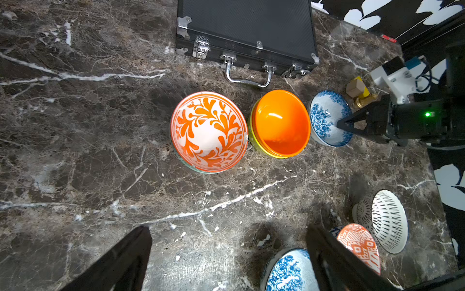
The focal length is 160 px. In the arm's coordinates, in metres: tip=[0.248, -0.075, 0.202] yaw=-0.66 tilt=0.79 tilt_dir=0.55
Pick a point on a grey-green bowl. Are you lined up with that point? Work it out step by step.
Grey-green bowl: pixel (199, 171)
Spot straight below the gripper: (189, 203)
Gap right in the picture ≈ 0.002 m
Gap up in the picture ≈ 0.043 m
Picture right, in the arm's axes = (cos(yaw), sin(yaw)) = (cos(-0.66), sin(-0.66)) = (0.790, -0.613)
Picture up, in the arm's axes = (-sin(yaw), cos(yaw)) = (0.613, 0.790)
Move = gap right × picture right + gap up × picture up = 0.002 × (0.790, -0.613) + 0.043 × (0.613, 0.790) = (0.028, 0.033) m
Target = tip + move = (0.248, -0.075) + (0.028, 0.033) = (0.276, -0.042) m
Length of the move = √(0.028² + 0.033²) = 0.043 m
Lined up (within 0.02 m)? 0.043 ≥ 0.02, so no
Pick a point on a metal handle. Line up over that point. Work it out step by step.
Metal handle: pixel (237, 81)
Spot straight below the gripper: (189, 203)
Gap right in the picture ≈ 0.081 m
Gap up in the picture ≈ 0.221 m
Picture right, in the arm's axes = (cos(yaw), sin(yaw)) = (cos(-0.66), sin(-0.66)) = (0.790, -0.613)
Picture up, in the arm's axes = (-sin(yaw), cos(yaw)) = (0.613, 0.790)
Move = gap right × picture right + gap up × picture up = 0.081 × (0.790, -0.613) + 0.221 × (0.613, 0.790) = (0.199, 0.125) m
Target = tip + move = (0.248, -0.075) + (0.199, 0.125) = (0.447, 0.050) m
Length of the move = √(0.199² + 0.125²) = 0.235 m
Already lined up (within 0.02 m)? 0.235 ≥ 0.02, so no
